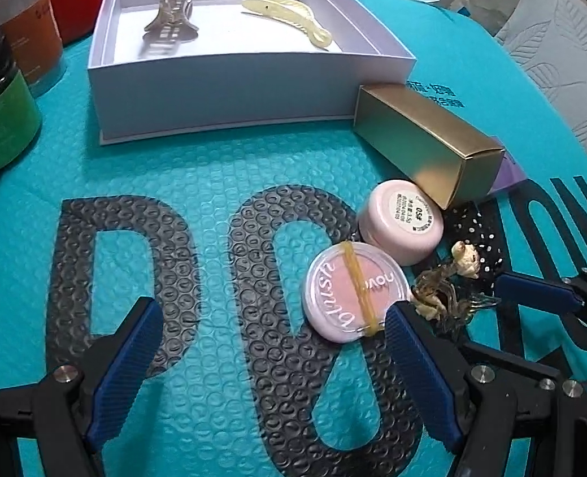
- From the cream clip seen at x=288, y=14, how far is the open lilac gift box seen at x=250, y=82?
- About 17.2 centimetres.
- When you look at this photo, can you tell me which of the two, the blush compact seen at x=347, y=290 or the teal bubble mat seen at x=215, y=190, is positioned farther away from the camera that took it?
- The teal bubble mat is deeper.
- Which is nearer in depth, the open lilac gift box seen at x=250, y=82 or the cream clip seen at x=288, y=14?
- The open lilac gift box is closer to the camera.
